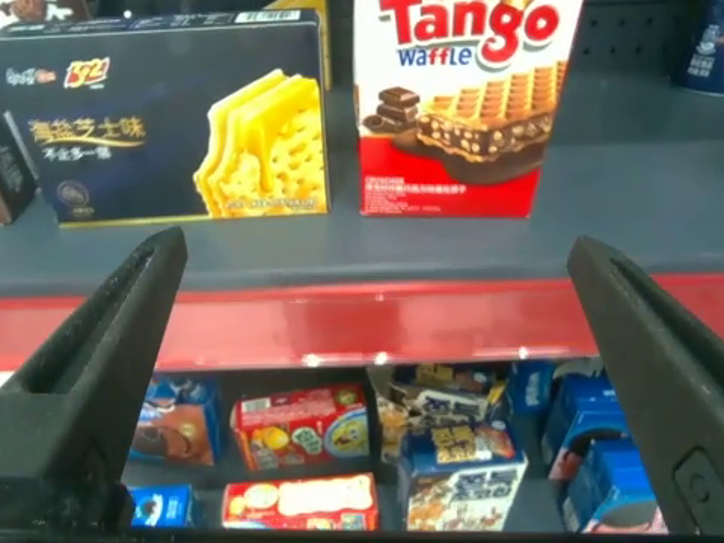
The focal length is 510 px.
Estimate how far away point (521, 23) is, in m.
0.22
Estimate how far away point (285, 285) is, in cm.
25.4
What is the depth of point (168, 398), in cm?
56.3
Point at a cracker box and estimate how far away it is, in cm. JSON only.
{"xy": [460, 59], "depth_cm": 23.4}
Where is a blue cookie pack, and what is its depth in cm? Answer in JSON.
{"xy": [463, 462], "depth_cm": 45.0}
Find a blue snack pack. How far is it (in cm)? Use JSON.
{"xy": [165, 510], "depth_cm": 48.8}
